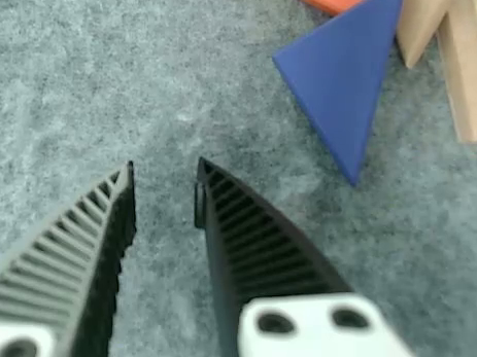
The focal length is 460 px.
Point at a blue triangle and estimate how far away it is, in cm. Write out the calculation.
Position in the image: (332, 69)
Opposite edges: (275, 54), (381, 81)
Size in pixels = √((381 - 275)² + (81 - 54)²) = 109 px
Actual size ≈ 3.3 cm
Distance from the camera = focal length × actual size / size in pixels = 460 × 3.3 / 109 = 13.9 cm
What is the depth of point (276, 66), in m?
0.15
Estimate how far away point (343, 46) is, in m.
0.14
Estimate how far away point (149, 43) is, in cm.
16.2
